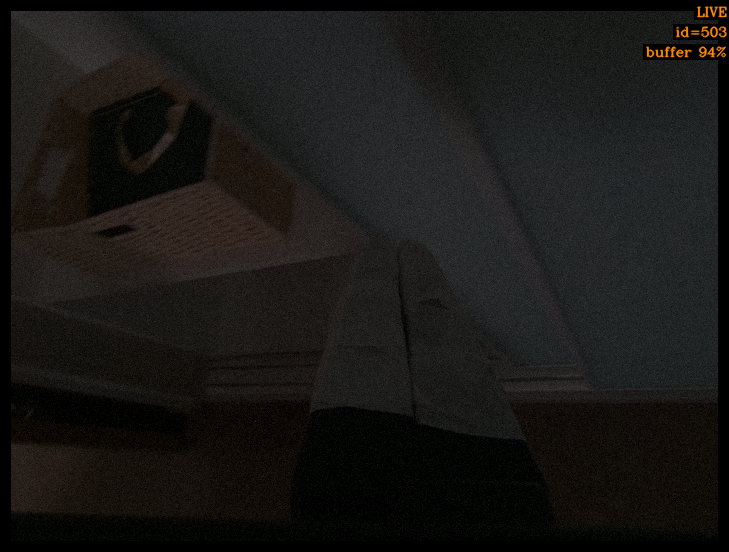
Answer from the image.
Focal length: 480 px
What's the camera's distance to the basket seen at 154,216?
53.6 cm

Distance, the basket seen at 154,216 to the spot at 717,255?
51.8 cm

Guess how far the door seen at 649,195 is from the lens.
24.0 cm

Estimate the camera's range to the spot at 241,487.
109.1 cm

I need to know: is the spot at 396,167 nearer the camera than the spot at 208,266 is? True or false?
true

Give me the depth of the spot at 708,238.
28.0 cm

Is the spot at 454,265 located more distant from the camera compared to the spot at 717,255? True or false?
true

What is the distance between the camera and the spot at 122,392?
99.9 cm

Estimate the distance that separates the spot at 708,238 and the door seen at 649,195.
7.2 cm

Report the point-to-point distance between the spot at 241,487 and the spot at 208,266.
69.1 cm

